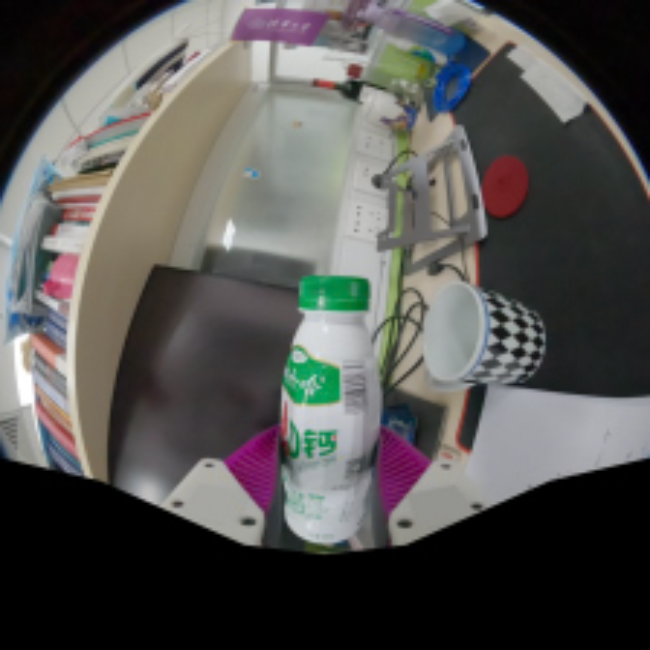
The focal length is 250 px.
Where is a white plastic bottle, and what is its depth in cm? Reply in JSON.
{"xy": [329, 407], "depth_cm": 10.4}
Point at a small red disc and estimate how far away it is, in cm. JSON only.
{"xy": [512, 187], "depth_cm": 18.8}
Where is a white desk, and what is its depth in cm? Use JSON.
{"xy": [291, 181], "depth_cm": 48.0}
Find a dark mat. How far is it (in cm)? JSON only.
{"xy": [204, 343], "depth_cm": 33.9}
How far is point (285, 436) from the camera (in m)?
0.11
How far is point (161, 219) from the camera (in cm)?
34.4
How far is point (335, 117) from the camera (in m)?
0.51
